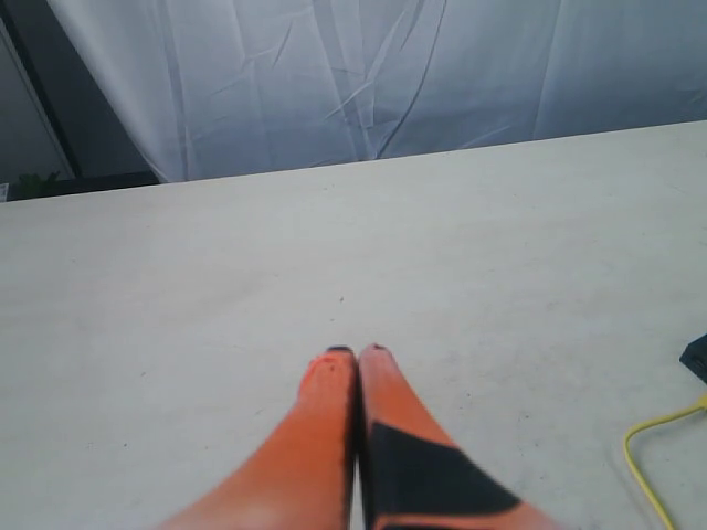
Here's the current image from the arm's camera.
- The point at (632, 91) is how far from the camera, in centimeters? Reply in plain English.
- Along the camera's viewing axis, the point at (632, 91) is 80.4 cm out.
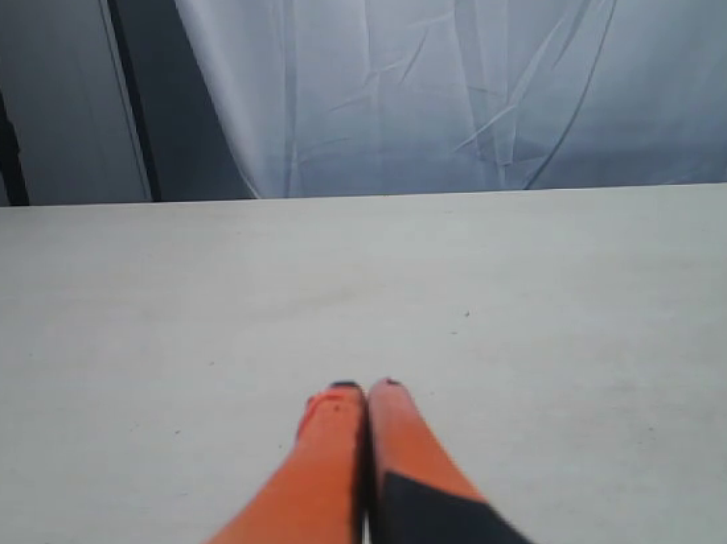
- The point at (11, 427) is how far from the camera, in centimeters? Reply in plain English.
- Along the camera's viewing axis, the point at (11, 427) is 40.0 cm out.
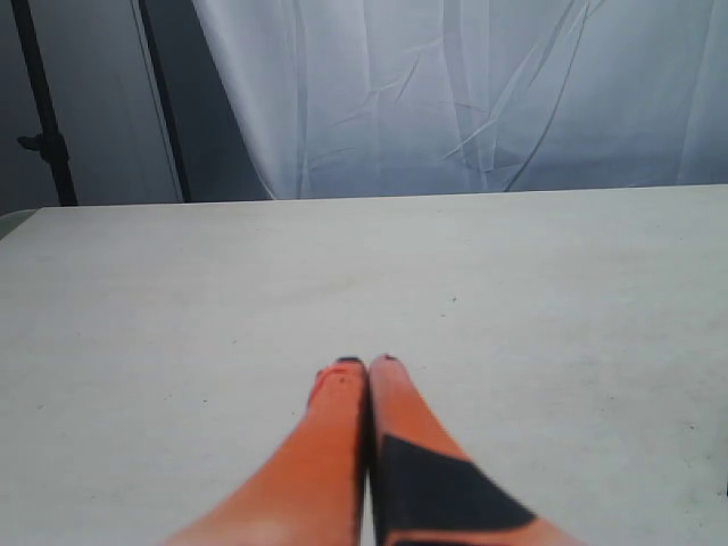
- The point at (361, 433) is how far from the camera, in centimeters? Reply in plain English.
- Along the camera's viewing axis, the point at (361, 433) is 9.1 cm out.
